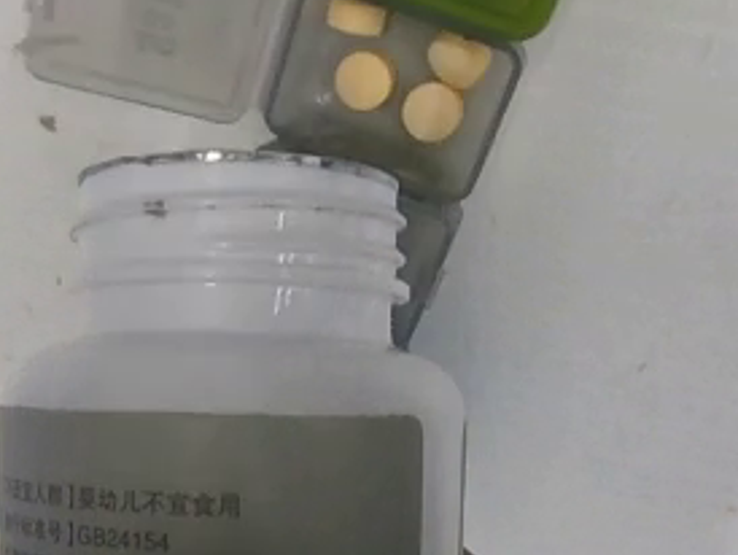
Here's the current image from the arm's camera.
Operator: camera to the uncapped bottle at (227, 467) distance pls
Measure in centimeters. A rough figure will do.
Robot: It's about 9 centimeters away.
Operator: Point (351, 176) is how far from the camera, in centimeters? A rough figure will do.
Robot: 11 centimeters.
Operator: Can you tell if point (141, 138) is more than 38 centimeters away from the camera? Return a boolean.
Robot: False
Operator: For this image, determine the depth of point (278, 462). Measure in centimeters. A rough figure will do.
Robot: About 9 centimeters.
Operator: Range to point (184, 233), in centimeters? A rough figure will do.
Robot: I'd say 10 centimeters.
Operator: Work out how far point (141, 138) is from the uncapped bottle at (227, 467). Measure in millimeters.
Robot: That's roughly 138 millimeters.
